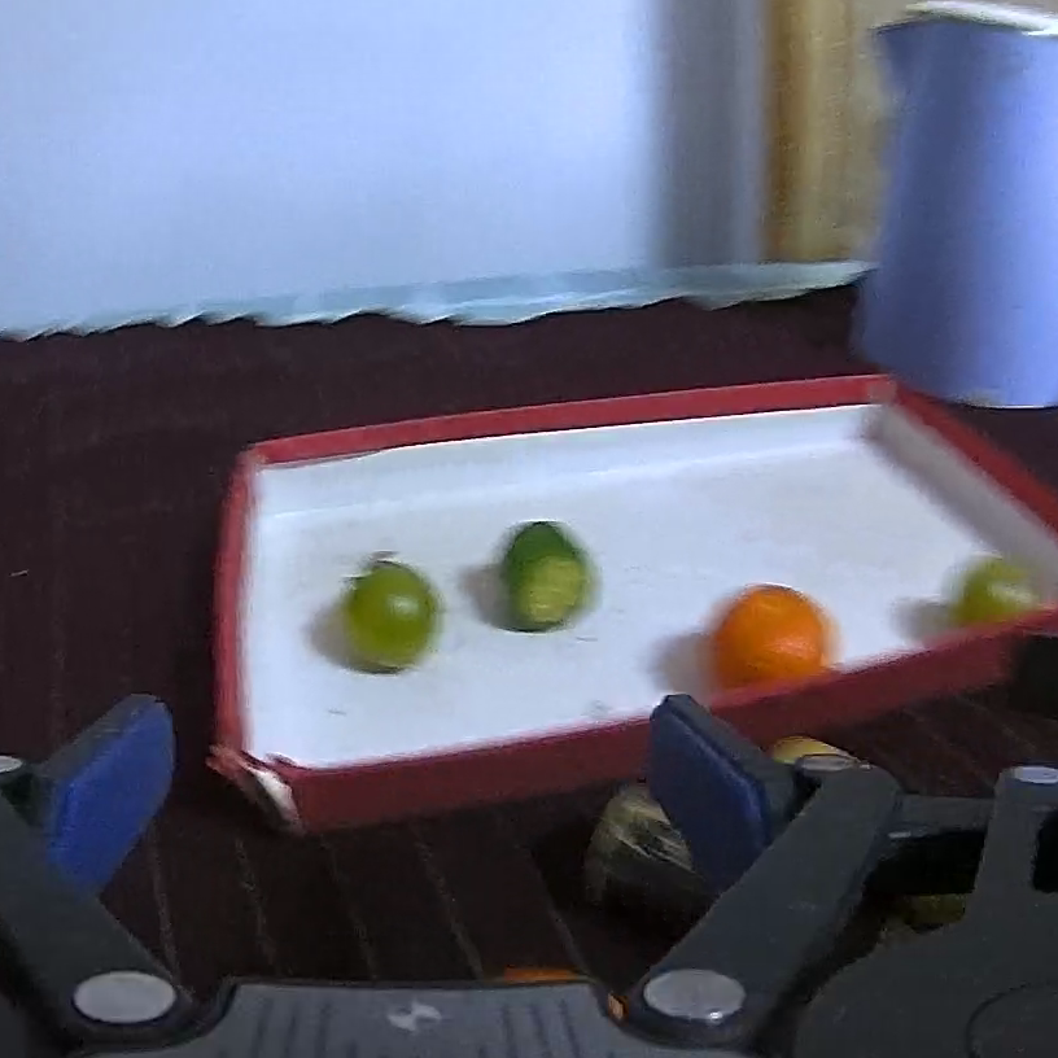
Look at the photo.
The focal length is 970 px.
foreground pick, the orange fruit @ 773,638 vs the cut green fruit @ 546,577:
orange fruit
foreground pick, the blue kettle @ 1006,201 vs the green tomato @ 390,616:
green tomato
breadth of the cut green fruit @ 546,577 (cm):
3.5
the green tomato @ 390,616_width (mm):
34
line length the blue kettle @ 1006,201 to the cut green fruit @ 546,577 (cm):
37.5
